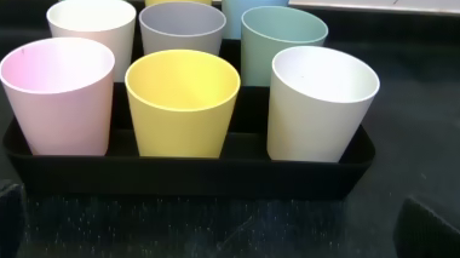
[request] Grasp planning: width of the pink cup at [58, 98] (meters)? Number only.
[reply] 0.066
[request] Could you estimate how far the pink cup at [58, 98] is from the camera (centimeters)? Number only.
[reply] 23.6
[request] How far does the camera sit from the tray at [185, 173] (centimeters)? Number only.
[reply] 26.3
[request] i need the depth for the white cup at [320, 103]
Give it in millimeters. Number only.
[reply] 244
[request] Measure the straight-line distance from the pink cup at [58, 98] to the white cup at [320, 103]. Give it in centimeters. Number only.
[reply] 16.0
